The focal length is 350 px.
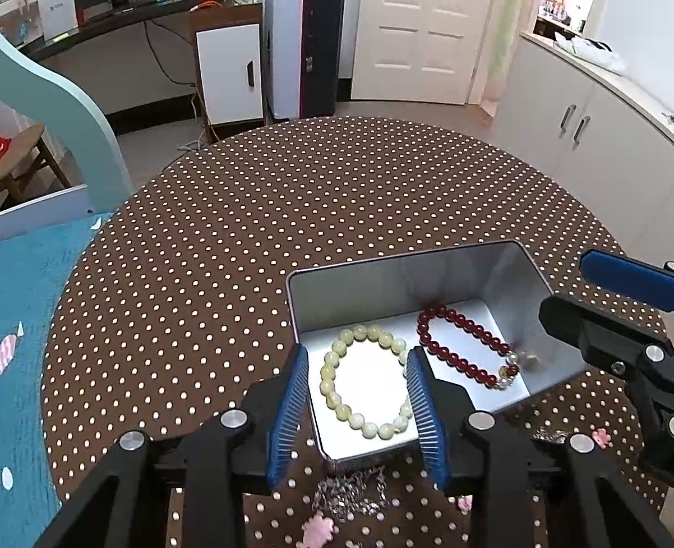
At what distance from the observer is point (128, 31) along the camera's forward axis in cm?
132.9

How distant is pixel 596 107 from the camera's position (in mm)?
708

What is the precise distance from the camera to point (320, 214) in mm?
299

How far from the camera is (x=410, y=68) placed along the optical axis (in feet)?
6.122

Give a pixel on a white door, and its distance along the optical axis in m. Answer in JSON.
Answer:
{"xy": [429, 8], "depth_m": 1.537}

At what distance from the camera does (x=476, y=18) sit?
1594 millimetres

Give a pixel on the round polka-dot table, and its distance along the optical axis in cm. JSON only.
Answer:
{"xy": [300, 199], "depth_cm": 31.0}

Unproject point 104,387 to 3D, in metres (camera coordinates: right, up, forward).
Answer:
(-0.162, -0.078, 0.189)

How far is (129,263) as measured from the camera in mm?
256

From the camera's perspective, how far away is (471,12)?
5.107 ft

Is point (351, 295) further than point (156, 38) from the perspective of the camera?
No

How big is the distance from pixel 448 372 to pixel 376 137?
28.9cm

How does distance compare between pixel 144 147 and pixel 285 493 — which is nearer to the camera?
pixel 285 493

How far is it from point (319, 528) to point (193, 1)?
164.4 cm

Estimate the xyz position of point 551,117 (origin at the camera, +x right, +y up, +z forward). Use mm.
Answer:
(710, 525, 902)

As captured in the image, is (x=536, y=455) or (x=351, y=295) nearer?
(x=536, y=455)

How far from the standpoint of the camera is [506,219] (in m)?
0.309

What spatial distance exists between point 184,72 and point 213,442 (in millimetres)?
2214

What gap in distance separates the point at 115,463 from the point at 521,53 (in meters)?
1.404
